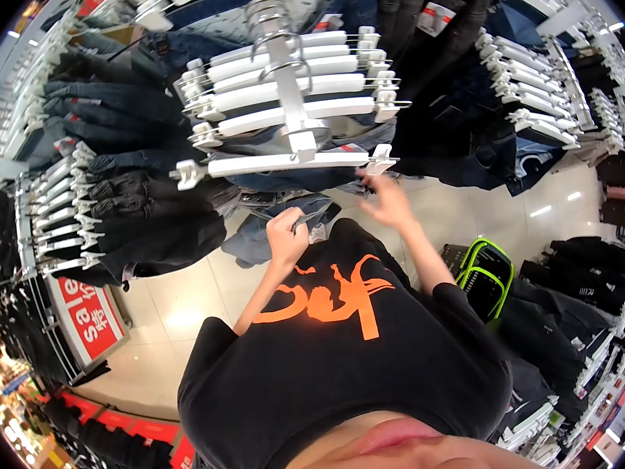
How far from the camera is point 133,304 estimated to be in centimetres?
161.9

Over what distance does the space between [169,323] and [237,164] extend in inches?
80.30

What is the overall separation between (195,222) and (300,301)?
0.491 m

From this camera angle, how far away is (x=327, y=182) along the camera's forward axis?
22.68 inches

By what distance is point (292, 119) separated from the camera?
0.582ft

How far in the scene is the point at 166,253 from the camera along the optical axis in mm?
503

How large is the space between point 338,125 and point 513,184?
0.494 metres

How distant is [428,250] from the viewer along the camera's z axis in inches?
15.62

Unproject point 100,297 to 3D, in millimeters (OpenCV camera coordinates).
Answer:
(-1645, 476, 1282)

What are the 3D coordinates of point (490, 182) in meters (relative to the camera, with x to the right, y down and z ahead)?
(0.560, -0.167, 0.600)

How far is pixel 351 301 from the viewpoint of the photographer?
11.76 inches

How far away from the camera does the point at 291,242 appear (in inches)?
14.81

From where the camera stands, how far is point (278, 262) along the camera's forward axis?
0.387 meters

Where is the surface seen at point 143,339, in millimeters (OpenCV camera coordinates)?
(-1677, 1020, 1790)

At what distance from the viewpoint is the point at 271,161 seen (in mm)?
284

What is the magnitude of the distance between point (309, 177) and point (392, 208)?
225mm
